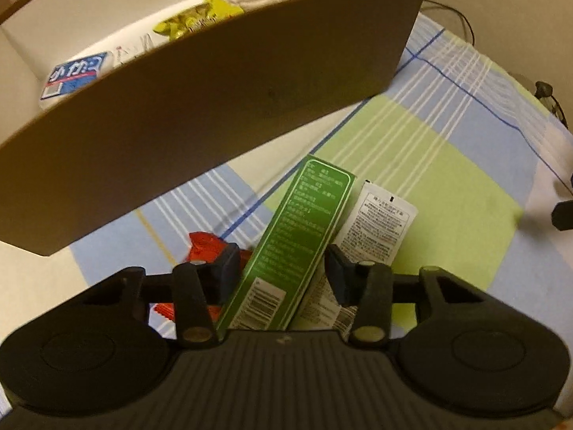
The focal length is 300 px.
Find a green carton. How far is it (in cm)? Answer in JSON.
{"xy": [291, 244], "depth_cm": 13.9}
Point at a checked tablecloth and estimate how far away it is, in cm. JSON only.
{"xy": [429, 165], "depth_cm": 21.6}
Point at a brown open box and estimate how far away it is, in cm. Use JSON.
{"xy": [212, 94], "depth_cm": 14.7}
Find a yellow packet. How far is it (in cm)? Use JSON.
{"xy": [196, 17], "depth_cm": 26.2}
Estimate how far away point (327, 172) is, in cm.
15.5
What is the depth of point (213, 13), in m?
0.261
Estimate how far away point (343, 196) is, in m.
0.148
